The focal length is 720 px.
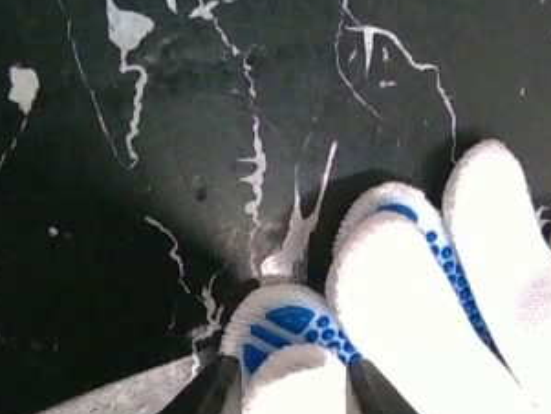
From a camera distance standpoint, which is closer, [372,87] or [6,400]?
[6,400]

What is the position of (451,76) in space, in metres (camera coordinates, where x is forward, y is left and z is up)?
(0.169, -0.041, 0.030)

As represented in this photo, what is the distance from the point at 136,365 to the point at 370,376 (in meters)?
0.052

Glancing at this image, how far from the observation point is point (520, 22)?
0.175 meters

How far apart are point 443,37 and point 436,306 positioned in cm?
6.1

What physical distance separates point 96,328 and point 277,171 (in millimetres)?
49

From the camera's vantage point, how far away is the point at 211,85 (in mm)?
142

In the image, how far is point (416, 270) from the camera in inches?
6.23

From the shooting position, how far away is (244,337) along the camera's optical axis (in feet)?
0.509

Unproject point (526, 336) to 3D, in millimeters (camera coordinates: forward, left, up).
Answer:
(173, -62, -32)

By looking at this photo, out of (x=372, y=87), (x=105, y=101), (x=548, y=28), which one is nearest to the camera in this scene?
(x=105, y=101)

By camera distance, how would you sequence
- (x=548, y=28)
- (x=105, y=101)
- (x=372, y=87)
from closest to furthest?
1. (x=105, y=101)
2. (x=372, y=87)
3. (x=548, y=28)

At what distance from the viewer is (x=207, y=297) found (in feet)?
0.503

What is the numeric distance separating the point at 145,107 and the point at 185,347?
52mm

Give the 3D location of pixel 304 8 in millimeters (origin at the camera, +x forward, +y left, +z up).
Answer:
(147, -6, 39)

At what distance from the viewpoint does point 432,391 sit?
16.6 centimetres

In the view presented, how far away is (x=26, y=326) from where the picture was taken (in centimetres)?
13.6

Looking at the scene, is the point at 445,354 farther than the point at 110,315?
Yes

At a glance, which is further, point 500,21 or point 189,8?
point 500,21

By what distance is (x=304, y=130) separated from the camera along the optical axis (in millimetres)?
154

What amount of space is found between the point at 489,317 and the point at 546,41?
70mm

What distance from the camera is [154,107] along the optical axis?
0.451ft
